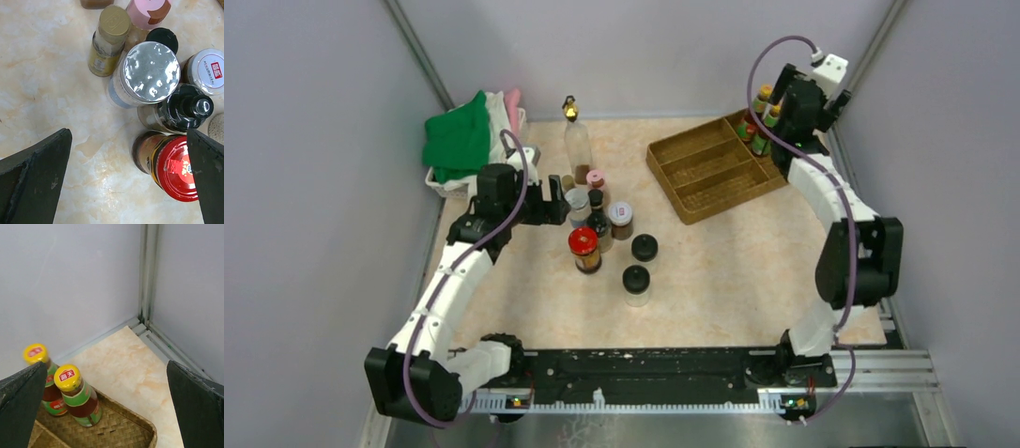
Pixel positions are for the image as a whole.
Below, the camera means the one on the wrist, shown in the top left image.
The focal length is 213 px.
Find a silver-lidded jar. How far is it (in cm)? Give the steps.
Position in the image: (151, 71)
Endpoints: (137, 44), (148, 104)
Span in pixels = sqrt((148 - 137)**2 + (104 - 44)**2) = 61 px
Actual span ~ 5.6 cm
Distance = focal length * actual span / span in pixels = 213 * 5.6 / 61 = 19.6 cm
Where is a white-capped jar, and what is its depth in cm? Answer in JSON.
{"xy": [209, 71], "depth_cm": 26.8}
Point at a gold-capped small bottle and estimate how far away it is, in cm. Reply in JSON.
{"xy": [113, 23], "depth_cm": 19.0}
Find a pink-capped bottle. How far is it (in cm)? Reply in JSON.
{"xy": [147, 6], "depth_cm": 24.5}
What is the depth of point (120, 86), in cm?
21.0
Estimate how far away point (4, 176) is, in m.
0.071
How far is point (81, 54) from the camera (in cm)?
33.3
